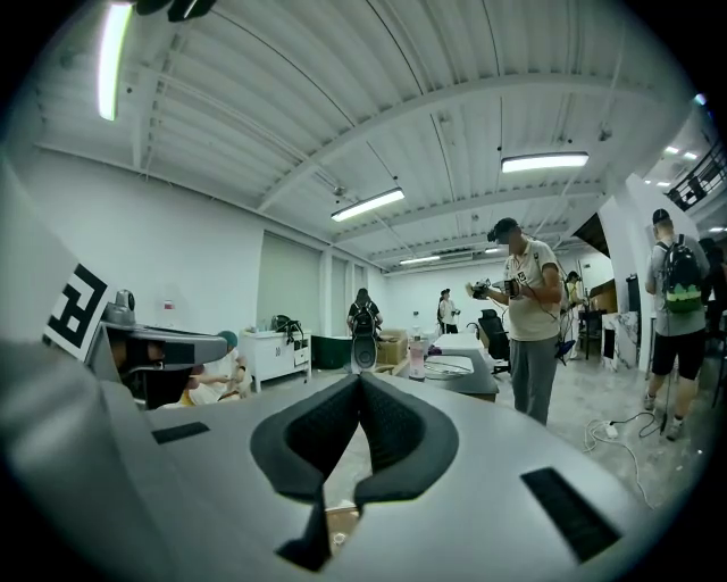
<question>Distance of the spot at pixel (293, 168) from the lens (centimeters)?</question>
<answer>182.9</answer>
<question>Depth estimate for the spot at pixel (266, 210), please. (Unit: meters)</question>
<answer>2.455</answer>
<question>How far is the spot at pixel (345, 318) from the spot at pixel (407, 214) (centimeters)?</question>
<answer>290.6</answer>
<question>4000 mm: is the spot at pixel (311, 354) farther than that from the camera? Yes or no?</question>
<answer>no</answer>
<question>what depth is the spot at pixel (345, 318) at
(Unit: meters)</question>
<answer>4.438</answer>
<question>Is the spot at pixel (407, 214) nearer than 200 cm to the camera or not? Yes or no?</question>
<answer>no</answer>
